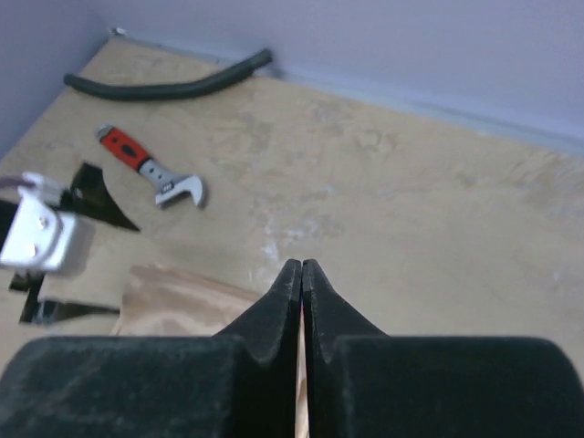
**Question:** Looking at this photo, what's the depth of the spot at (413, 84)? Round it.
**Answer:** I'd say 0.49 m.

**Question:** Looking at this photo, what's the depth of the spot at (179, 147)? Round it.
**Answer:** I'd say 0.59 m.

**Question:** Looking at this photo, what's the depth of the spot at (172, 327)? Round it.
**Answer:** I'd say 0.46 m.

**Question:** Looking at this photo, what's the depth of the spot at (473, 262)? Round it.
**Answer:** I'd say 0.40 m.

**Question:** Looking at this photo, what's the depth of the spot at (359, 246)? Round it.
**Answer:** I'd say 0.44 m.

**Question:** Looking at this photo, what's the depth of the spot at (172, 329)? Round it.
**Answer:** I'd say 0.46 m.

